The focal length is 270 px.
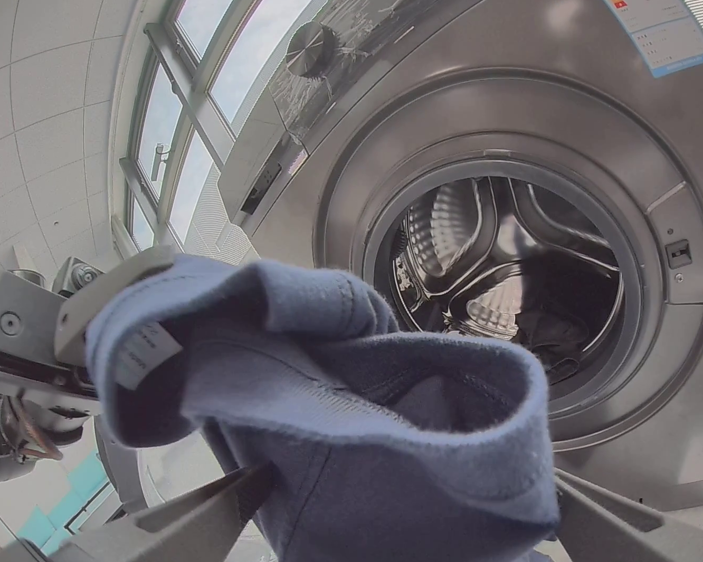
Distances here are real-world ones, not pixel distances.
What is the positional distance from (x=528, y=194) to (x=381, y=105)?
32.9cm

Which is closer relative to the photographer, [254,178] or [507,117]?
[507,117]

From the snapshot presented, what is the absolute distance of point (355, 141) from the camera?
27.1 cm

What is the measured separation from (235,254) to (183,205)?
2.518ft

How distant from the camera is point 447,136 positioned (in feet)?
0.729

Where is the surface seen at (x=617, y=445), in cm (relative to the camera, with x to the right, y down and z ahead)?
(32.2, 19.0, 19.7)

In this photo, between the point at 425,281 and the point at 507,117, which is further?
the point at 425,281

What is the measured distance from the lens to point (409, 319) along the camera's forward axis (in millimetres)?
422

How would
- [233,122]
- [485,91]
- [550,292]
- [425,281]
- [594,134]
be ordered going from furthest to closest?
[233,122] > [425,281] > [550,292] > [485,91] > [594,134]

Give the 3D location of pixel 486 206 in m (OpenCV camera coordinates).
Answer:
(0.246, -0.146, 0.472)

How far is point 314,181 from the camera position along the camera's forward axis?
323mm

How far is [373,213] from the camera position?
302 millimetres

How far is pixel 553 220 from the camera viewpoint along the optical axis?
401 mm

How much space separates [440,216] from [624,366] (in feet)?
1.437

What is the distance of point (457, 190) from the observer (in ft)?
1.662

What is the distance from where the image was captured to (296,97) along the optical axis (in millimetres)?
278

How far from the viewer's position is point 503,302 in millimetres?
509

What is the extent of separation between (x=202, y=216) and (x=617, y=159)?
2.320 metres

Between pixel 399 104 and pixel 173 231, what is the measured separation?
293.4 centimetres

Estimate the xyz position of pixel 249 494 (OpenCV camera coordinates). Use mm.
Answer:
(-39, 73, 76)

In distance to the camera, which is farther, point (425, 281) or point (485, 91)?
point (425, 281)

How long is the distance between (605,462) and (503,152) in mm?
401

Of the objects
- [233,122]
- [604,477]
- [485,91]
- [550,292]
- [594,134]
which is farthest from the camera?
[233,122]
